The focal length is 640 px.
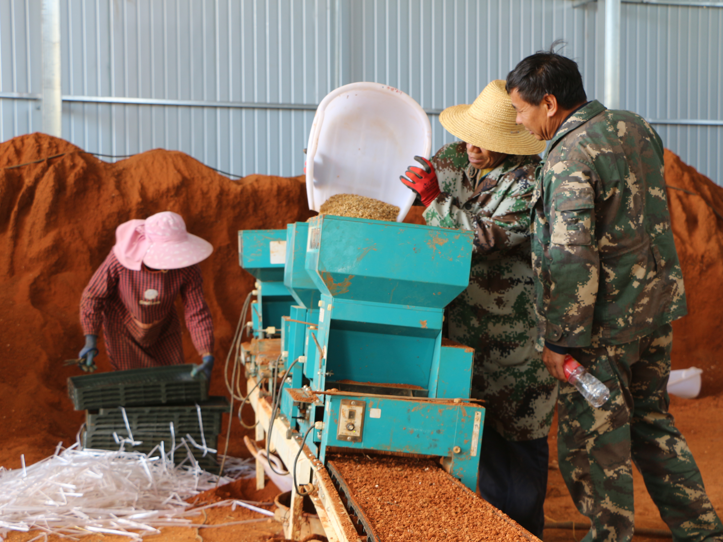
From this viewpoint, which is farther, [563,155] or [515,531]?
[563,155]

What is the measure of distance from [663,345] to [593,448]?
477mm

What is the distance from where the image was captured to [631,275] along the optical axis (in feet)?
7.18

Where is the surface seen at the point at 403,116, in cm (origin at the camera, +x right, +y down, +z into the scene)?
(19, -68, 284)

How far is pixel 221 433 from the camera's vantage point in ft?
17.5

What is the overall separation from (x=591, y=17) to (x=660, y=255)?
6.73 metres

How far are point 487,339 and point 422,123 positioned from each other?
972 mm

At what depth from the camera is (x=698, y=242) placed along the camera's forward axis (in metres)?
7.13

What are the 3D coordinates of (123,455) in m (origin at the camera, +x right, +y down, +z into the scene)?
(-1.36, 1.06, 3.68)

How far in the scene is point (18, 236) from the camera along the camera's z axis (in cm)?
611

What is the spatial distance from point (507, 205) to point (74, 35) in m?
5.79

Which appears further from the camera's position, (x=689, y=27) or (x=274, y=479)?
(x=689, y=27)

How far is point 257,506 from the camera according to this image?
3.48 metres

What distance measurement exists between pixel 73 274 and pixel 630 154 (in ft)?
17.7

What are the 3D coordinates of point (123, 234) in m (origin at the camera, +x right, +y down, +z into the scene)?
(-1.47, -0.23, 3.96)

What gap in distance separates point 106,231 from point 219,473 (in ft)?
11.5

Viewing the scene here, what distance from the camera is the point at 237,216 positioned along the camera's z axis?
665 cm

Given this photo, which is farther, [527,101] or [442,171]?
[442,171]

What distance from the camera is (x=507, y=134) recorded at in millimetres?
2624

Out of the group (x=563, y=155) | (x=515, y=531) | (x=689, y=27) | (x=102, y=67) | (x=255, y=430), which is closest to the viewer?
(x=515, y=531)

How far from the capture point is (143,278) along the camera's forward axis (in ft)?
12.9

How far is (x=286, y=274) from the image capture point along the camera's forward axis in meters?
2.76

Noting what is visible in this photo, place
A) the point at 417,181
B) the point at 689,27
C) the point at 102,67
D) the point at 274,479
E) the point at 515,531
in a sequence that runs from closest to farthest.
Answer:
the point at 515,531 < the point at 417,181 < the point at 274,479 < the point at 102,67 < the point at 689,27
